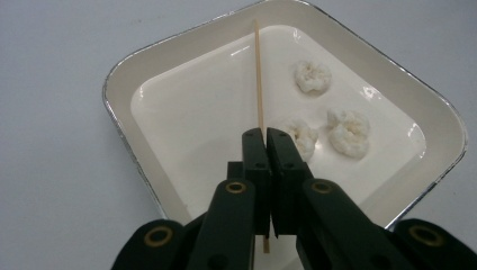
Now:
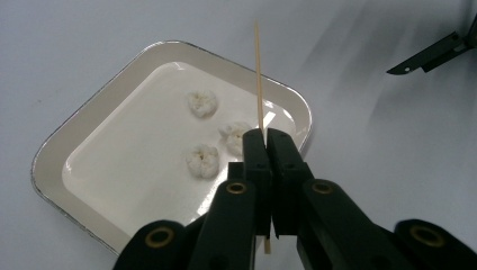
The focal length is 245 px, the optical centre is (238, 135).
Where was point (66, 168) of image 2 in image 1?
[139, 93]
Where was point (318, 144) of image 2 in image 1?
[458, 183]
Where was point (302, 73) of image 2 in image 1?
[450, 87]
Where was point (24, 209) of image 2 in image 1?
[83, 118]
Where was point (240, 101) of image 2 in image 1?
[359, 92]
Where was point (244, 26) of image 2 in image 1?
[383, 14]
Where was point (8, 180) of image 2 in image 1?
[82, 84]
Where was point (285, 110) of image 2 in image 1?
[418, 122]
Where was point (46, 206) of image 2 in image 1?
[105, 123]
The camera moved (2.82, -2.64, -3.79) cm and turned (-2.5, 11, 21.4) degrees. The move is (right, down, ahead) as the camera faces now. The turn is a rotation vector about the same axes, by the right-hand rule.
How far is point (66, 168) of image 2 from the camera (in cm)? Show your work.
Match in image 1: (139, 93)
Lens distortion: small
With the camera's turn undone = (139, 93) rotated by (2.5, -11, -21.4) degrees = (67, 130)
Disparity in y = 130 − 168 = -38 px
Pixels from centre = 130 − 135 = -5 px
Depth = (focal length × move down − pixels from centre × move ahead) / disparity = (245 × (-2.64) − (-5) × (-3.79)) / (-38) = (-646.8 − 18.95) / (-38) = -665.75 / (-38) = 17.5 cm
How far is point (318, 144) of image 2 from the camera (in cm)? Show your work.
Match in image 1: (458, 183)
Lens distortion: small
With the camera's turn undone = (458, 183) rotated by (2.5, -11, -21.4) degrees = (385, 102)
Disparity in x = 385 − 318 = 67 px
Pixels from centre = 385 − 238 = 147 px
Depth = (focal length × move right − pixels from centre × move ahead) / disparity = (245 × 2.82 − 147 × (-3.79)) / 67 = (690.9 − (-557.13)) / 67 = 1248.03 / 67 = 18.6 cm
